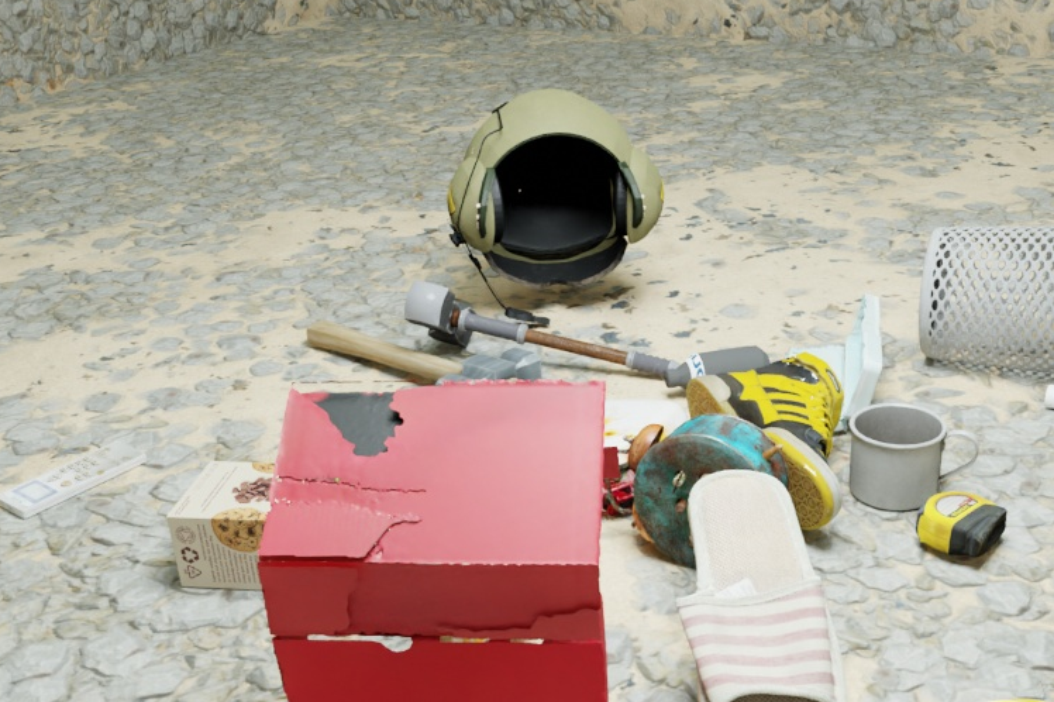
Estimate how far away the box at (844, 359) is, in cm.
133.9
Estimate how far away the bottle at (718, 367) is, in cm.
136.2
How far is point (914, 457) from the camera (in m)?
1.12
